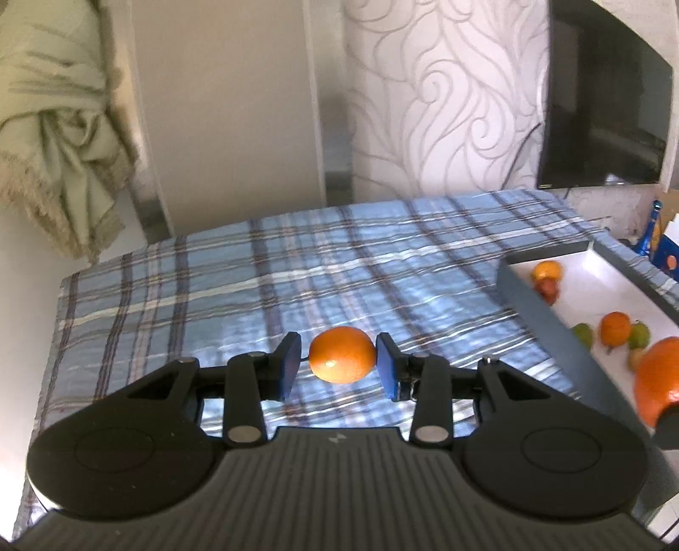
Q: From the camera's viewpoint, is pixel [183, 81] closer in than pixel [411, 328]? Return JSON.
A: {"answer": false}
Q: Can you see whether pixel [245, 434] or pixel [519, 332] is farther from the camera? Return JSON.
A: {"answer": "pixel [519, 332]"}
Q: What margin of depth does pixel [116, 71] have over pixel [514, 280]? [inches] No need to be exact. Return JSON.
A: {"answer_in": 2}
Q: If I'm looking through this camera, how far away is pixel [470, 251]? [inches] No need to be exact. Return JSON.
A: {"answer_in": 16}
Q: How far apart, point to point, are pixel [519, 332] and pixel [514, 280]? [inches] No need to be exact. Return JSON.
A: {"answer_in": 2}
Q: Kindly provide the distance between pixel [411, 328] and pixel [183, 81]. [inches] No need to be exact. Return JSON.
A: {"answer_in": 19}
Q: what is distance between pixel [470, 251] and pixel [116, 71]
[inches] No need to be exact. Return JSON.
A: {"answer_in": 24}
